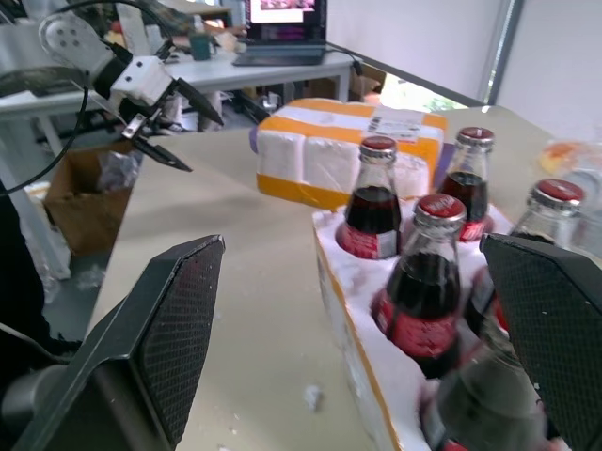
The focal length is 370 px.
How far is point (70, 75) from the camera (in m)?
0.408
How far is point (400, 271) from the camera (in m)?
0.229
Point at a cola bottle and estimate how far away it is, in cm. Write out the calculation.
Pixel: (369, 234)
Edges: (368, 258), (373, 136)
Size in pixels = √((373 - 368)² + (258 - 136)²) = 122 px
Physical size ≈ 9.6 cm
Depth = focal length · physical size / size in pixels = 370 · 9.6 / 122 = 29.1 cm
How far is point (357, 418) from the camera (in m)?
0.290
